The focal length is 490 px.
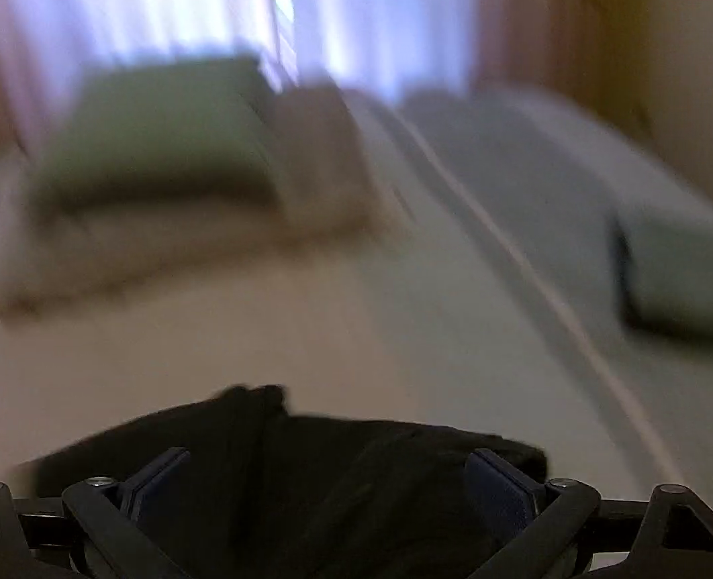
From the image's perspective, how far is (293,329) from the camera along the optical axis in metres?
0.680

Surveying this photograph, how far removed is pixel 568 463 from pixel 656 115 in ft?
6.241

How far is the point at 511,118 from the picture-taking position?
124.3 cm

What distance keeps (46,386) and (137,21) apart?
1.383m

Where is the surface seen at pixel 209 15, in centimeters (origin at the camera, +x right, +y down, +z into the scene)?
(-48.1, -95.0, 150.1)

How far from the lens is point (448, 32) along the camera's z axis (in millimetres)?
1695

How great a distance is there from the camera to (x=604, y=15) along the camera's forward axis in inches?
67.98

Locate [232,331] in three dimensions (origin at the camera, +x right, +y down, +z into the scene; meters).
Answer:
(-0.171, 0.057, 0.685)

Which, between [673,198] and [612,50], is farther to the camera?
[612,50]

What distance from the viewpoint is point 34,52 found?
1385 mm

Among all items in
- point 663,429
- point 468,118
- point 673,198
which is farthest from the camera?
point 468,118

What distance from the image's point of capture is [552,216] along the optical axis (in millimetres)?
865

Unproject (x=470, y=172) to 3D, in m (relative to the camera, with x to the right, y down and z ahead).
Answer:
(0.234, -0.239, 0.999)

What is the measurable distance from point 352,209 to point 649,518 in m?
0.803

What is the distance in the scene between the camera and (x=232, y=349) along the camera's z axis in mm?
659

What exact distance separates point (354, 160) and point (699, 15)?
64.66 inches

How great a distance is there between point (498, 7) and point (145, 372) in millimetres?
1766

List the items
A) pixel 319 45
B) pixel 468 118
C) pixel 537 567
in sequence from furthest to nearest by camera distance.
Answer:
pixel 319 45 → pixel 468 118 → pixel 537 567

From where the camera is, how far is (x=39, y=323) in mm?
723

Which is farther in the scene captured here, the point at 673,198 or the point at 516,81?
the point at 516,81

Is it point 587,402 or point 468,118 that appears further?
point 468,118

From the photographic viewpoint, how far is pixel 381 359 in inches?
24.67

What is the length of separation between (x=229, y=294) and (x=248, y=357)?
0.458 feet
